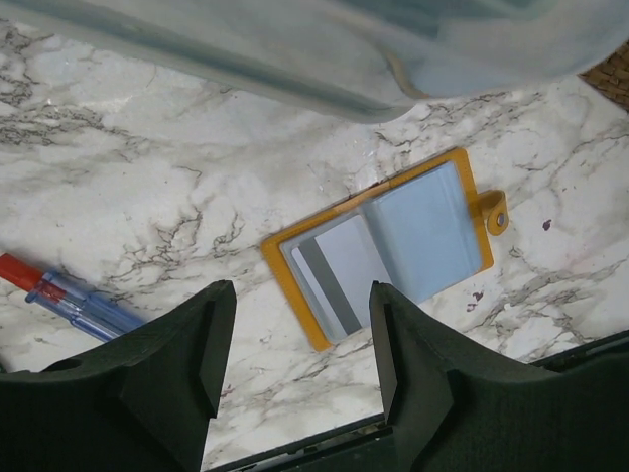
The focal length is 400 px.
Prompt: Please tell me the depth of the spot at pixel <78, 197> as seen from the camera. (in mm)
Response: 245 mm

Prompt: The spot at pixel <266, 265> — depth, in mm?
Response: 284 mm

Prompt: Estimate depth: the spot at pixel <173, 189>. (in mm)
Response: 253 mm

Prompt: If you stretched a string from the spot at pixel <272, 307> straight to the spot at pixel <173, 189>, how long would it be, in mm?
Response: 111 mm

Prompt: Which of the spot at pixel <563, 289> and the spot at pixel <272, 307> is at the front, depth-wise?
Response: the spot at pixel <272, 307>

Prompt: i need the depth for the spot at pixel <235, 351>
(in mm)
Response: 305 mm

